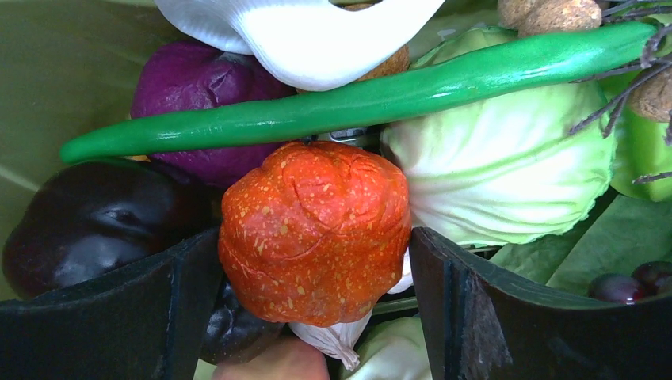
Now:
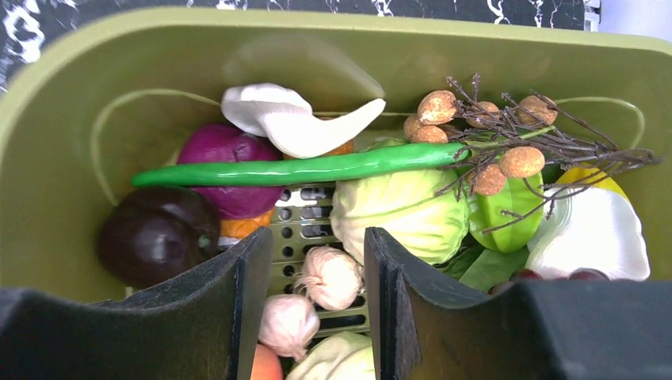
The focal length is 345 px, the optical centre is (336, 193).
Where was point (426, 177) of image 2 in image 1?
[550, 100]
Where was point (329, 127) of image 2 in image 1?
[365, 23]
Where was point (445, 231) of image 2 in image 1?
[580, 194]
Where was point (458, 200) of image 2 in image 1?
[606, 136]
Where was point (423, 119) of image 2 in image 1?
out of view
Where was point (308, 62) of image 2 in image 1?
out of view
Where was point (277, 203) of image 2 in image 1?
hidden
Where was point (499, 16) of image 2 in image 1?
out of view
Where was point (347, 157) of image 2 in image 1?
[403, 80]
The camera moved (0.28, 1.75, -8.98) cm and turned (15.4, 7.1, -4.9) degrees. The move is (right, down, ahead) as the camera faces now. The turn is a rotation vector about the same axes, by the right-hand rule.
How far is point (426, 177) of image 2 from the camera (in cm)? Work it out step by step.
In image 1: (550, 100)
Lens distortion: small
Without the rotation = (550, 100) rotated by (-15.4, -7.1, 4.9) degrees = (493, 213)
Shift in x = 493 - 426 = 67 px
Pixels from centre = 493 - 336 = 157 px
Depth = (focal length · move right - pixels from centre · move ahead) / shift = (345 · 0.28 - 157 · (-8.98)) / 67 = (96.6 - (-1409.86)) / 67 = 1506.46 / 67 = 22.5 cm
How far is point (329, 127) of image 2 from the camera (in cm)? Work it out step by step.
In image 1: (365, 23)
Lens distortion: small
Without the rotation = (365, 23) rotated by (-15.4, -7.1, 4.9) degrees = (331, 128)
Shift in x = 331 - 329 = 2 px, too small to triangulate
Estimated depth ≈ 21.0 cm
